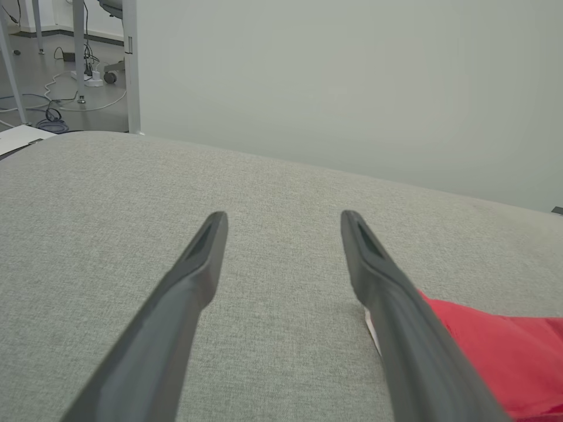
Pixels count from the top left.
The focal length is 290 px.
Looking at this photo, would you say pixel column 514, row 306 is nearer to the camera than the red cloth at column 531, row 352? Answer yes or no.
No

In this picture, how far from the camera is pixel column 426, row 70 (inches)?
Looks like 23.4 in.

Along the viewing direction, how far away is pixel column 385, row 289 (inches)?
Roughly 3.0 in.

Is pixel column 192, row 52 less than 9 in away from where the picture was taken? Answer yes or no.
No

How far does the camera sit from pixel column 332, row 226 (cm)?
About 32.7 cm from the camera.

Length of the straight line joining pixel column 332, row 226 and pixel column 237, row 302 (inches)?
I'd say 5.8 in.

